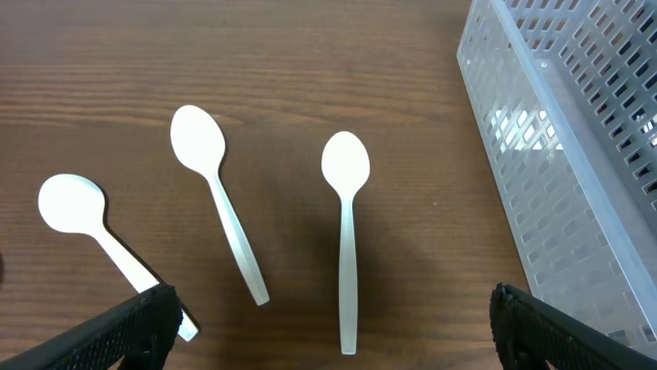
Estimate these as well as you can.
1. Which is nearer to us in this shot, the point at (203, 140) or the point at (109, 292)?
point at (109, 292)
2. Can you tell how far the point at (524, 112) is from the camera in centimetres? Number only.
21.2
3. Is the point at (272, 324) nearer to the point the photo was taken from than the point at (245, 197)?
yes
